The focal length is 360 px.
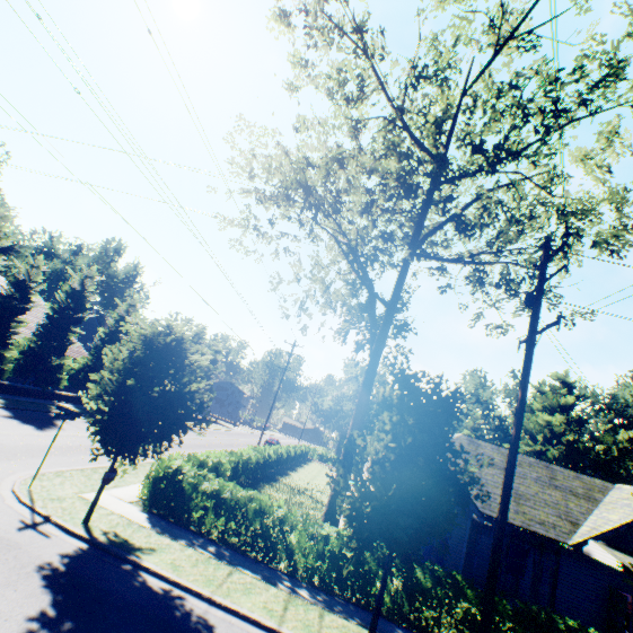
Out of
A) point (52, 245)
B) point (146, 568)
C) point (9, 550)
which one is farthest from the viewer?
point (52, 245)

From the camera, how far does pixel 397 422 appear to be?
8858mm

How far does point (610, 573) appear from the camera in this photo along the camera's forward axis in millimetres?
19257

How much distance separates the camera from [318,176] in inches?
655

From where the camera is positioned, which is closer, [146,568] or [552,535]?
[146,568]

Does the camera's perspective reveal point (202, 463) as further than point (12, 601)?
Yes

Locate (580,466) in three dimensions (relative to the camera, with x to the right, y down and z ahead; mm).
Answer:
(36676, 20935, 51743)

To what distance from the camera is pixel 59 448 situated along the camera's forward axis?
1601cm

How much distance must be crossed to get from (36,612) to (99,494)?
13.1ft

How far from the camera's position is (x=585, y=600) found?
62.2ft

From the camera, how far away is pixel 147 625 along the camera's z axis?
272 inches

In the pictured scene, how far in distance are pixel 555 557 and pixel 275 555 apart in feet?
55.8

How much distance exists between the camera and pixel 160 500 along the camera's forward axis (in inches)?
483

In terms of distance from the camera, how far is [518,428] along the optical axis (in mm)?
9743

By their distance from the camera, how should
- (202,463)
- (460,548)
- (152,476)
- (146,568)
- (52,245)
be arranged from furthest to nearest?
(52,245)
(460,548)
(202,463)
(152,476)
(146,568)

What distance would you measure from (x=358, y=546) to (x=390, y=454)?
8.58 ft

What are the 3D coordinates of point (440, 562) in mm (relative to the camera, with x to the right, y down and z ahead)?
(6453, 12884, 19144)

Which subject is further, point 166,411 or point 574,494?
point 574,494

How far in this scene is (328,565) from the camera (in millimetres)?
11235

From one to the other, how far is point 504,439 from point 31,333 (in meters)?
79.9

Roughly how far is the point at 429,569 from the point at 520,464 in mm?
16905

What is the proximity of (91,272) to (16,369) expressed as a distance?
9.01m

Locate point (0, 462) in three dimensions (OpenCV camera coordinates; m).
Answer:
(-10.90, 5.02, 12.02)
